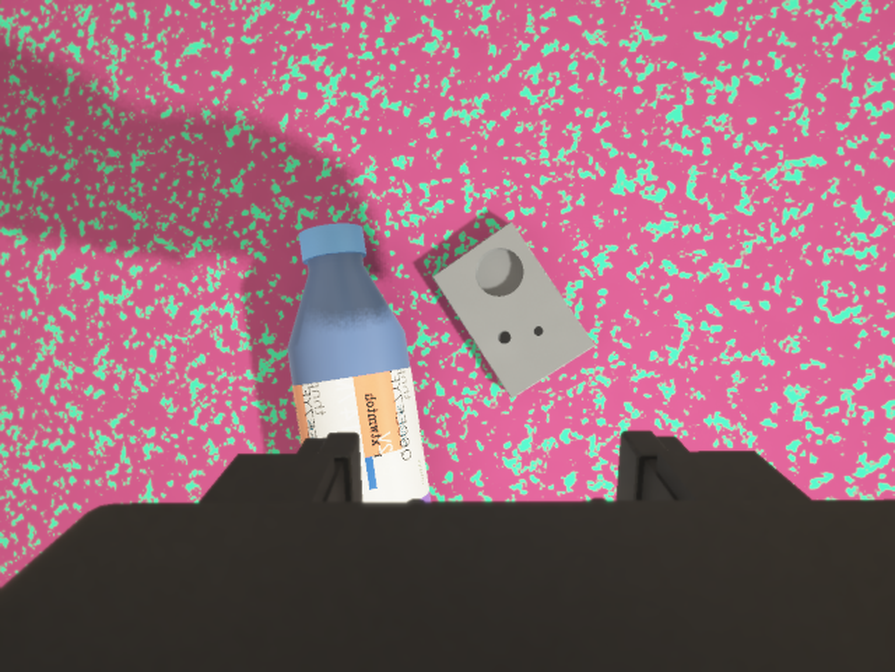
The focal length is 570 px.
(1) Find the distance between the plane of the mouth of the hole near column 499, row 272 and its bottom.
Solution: 0.7 centimeters
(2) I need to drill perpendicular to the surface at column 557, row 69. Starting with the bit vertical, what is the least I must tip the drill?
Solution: 0°
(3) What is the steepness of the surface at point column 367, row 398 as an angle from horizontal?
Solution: 32°
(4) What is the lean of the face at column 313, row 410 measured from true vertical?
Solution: 69°
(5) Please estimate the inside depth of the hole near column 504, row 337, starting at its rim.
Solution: 0.8 centimeters
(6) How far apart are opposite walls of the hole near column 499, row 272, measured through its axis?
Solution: 2.3 centimeters
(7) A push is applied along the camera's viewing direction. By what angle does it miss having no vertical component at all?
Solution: 78°
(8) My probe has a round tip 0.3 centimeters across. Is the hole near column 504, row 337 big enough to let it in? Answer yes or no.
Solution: Yes
